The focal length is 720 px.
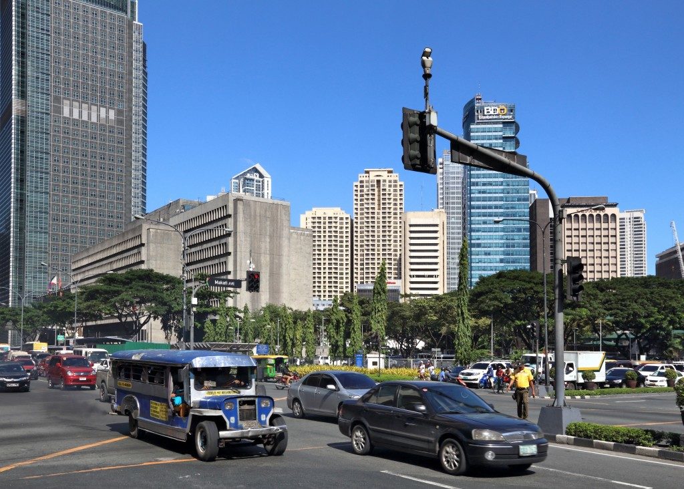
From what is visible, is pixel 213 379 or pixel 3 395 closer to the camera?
pixel 213 379

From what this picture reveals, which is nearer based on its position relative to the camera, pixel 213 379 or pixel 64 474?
pixel 64 474

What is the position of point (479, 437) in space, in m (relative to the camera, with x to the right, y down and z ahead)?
(2.33, 3.27, 12.16)

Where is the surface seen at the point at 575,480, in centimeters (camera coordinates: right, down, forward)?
(394, 399, 1211)

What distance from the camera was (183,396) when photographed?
14.5 metres

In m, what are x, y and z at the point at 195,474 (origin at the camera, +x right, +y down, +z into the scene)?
(-2.50, 3.92, 12.22)

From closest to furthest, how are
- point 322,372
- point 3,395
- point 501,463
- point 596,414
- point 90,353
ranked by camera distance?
1. point 501,463
2. point 322,372
3. point 596,414
4. point 3,395
5. point 90,353

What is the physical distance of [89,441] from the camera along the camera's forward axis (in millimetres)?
16547

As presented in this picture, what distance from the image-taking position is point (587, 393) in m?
40.6

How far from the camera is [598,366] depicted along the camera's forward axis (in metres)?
47.1

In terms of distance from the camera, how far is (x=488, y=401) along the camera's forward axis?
33750 mm

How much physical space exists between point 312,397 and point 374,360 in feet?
161

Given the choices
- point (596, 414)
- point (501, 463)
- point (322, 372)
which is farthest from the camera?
point (596, 414)

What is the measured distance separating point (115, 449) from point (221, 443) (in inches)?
115

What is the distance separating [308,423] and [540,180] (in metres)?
9.77

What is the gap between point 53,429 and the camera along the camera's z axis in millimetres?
19141

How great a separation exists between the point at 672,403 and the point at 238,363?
28621 millimetres

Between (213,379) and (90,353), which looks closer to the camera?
(213,379)

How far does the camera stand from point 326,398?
847 inches

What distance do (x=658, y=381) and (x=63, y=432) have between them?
1710 inches

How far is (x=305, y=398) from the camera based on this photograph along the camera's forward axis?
22438 mm

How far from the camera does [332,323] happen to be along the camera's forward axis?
66.8 meters

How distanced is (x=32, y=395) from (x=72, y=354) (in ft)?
27.7
